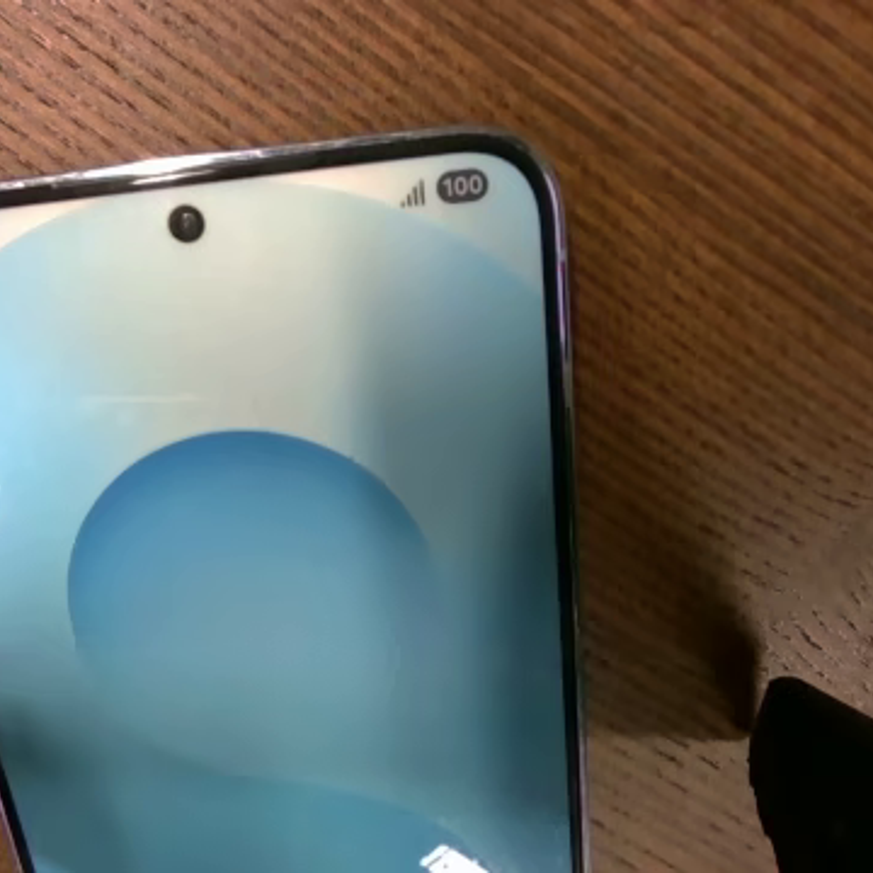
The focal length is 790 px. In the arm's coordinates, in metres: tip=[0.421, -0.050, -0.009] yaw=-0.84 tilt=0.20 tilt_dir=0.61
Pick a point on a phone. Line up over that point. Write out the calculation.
Phone: pixel (217, 352)
Where the gripper would land: (378, 717)
Offset right in the picture ≈ -0.017 m
Offset up in the picture ≈ 0.044 m
Picture right, in the arm's axes = (cos(yaw), sin(yaw)) = (cos(-0.84), sin(-0.84)) = (0.667, -0.745)
Picture up, in the arm's axes = (-sin(yaw), cos(yaw)) = (0.745, 0.667)
Move = offset right × picture right + offset up × picture up = -0.017 × (0.667, -0.745) + 0.044 × (0.745, 0.667) = (0.021, 0.042) m
Target = tip + move = (0.421, -0.050) + (0.021, 0.042) = (0.442, -0.008) m
Length of the move = √(0.021² + 0.042²) = 0.047 m
Lined up before the move (within 0.02 m)? 0.047 ≥ 0.02, so no
